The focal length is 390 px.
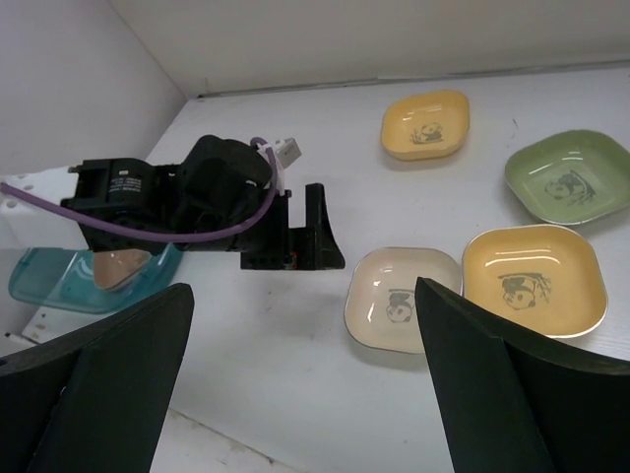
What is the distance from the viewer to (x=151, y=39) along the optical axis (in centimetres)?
97.4

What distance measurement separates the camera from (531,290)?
0.468 metres

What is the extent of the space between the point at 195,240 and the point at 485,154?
1.546 ft

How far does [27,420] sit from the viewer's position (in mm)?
65

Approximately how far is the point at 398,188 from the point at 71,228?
1.518 feet

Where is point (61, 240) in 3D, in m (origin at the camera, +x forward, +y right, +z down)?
(0.332, -0.220, 0.001)

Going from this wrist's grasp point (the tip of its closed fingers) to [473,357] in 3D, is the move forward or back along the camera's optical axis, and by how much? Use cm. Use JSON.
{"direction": "back", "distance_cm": 5.5}

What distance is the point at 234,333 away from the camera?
0.592 m

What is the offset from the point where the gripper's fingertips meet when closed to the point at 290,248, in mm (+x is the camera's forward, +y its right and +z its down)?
(297, -25, -8)

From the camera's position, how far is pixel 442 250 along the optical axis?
541mm

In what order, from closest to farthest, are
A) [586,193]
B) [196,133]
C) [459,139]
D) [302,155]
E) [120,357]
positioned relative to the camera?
1. [120,357]
2. [586,193]
3. [459,139]
4. [302,155]
5. [196,133]

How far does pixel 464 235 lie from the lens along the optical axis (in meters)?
0.542

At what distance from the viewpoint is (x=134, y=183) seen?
1.059ft

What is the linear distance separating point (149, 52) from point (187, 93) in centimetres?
13.7

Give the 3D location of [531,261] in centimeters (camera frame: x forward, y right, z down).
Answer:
(48.4, 26.8, 2.8)

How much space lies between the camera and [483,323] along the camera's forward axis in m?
0.096

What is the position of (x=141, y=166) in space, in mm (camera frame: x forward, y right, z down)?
(337, -153, -64)

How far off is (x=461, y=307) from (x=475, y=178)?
52.9 centimetres

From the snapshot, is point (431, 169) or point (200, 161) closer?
point (200, 161)

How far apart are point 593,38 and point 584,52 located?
0.024m

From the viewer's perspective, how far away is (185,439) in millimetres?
524

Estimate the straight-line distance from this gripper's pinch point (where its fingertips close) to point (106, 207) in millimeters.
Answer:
233

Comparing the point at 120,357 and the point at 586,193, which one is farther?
the point at 586,193

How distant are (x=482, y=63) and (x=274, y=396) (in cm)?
67.8

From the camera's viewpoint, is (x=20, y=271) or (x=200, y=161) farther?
(x=20, y=271)

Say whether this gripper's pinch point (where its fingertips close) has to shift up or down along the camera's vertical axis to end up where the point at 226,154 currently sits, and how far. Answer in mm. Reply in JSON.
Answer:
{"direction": "up", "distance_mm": 94}

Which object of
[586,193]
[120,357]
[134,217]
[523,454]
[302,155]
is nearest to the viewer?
[523,454]
